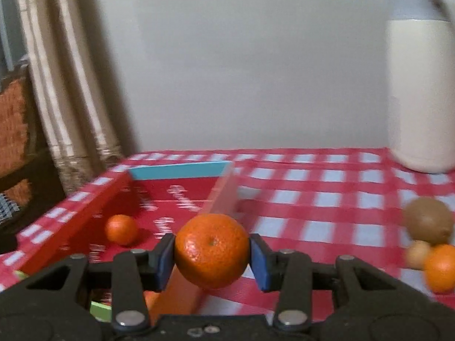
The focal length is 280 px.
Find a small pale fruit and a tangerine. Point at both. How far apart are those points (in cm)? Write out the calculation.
Small pale fruit: pixel (418, 255), depth ≈ 17.1 cm
Tangerine: pixel (213, 251), depth ≈ 11.8 cm
Offset across the image ≈ 17.1 cm
Depth offset = 17.1 − 11.8 = 5.3 cm
Distance = √(offset across the image² + depth offset²) = √(17.1² + 5.3²) = 17.9 cm
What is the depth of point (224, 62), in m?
0.517
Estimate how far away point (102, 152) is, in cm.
70.0
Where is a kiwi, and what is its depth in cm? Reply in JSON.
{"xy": [429, 220], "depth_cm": 18.0}
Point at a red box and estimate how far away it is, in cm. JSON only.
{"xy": [72, 219], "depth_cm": 28.9}
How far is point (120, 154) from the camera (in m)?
0.724
